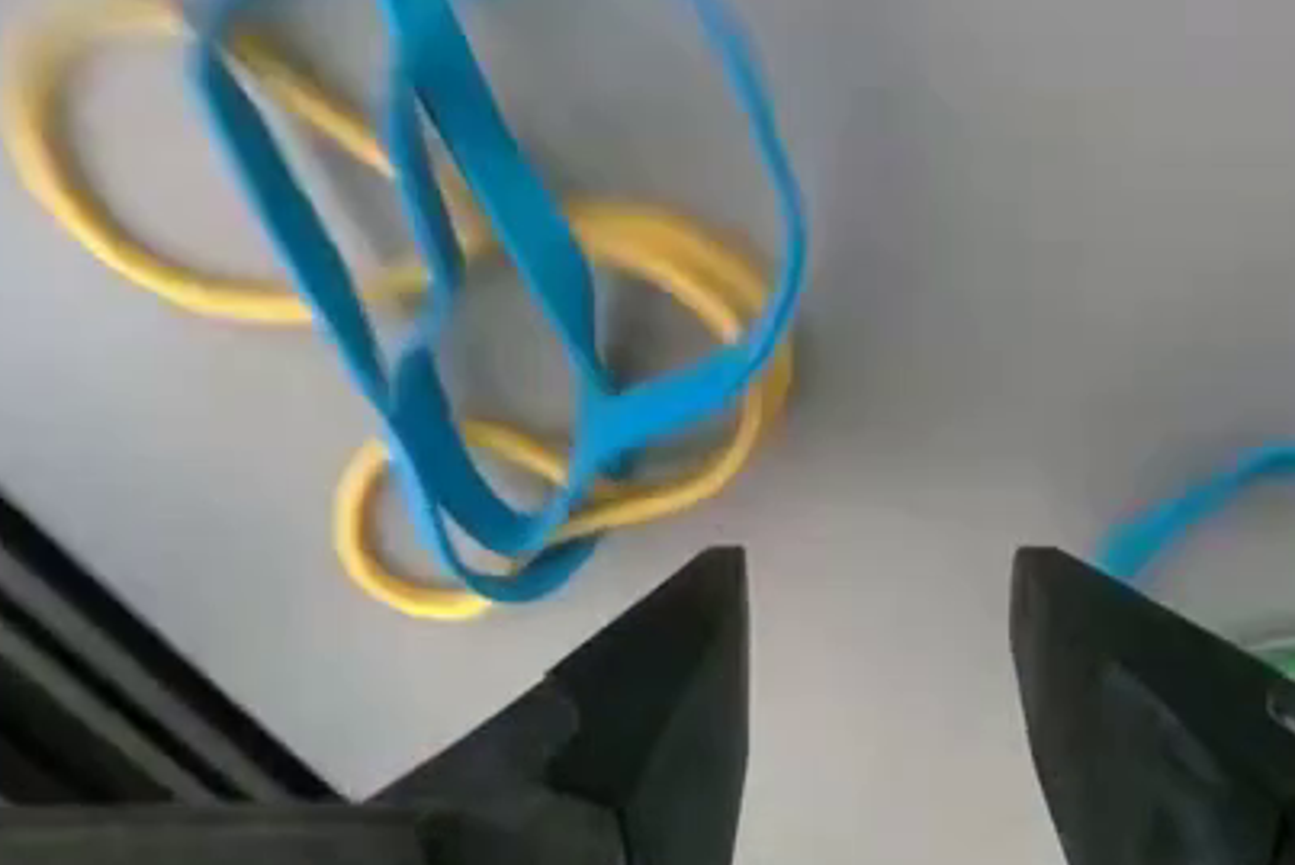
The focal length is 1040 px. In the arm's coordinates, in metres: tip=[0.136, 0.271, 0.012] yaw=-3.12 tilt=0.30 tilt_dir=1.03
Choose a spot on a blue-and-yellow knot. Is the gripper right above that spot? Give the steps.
Blue-and-yellow knot: at (441, 281)
Where the gripper would land: (892, 505)
Error right in the image ≈ -0.046 m
Error up in the image ≈ 0.029 m
Image right, in the arm's axes = (cos(yaw), sin(yaw)) = (cos(-3.12), sin(-3.12)) = (-1.000, -0.022)
Image up, in the arm's axes = (-sin(yaw), cos(yaw)) = (0.022, -1.000)
Move = error right × image right + error up × image up = -0.046 × (-1.000, -0.022) + 0.029 × (0.022, -1.000) = (0.047, -0.028) m
New position = tip + move = (0.136, 0.271) + (0.047, -0.028) = (0.183, 0.243) m
Distance to move = √(0.047² + (-0.028)²) = 0.055 m
Lined up (within 0.02 m)? 0.055 ≥ 0.02, so no
